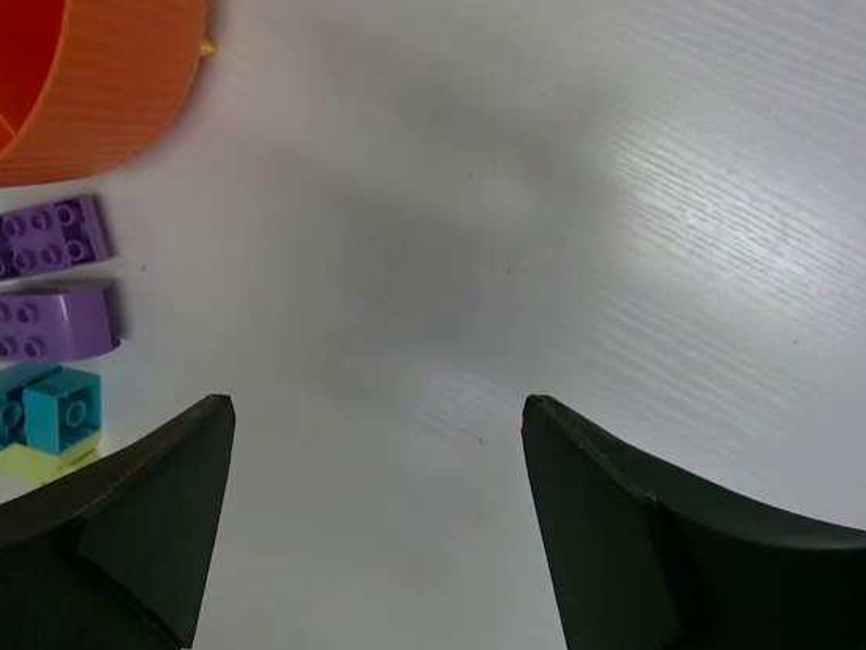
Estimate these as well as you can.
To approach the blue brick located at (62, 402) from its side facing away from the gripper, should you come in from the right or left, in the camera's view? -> Left
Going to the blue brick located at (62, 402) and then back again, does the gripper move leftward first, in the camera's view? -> Yes
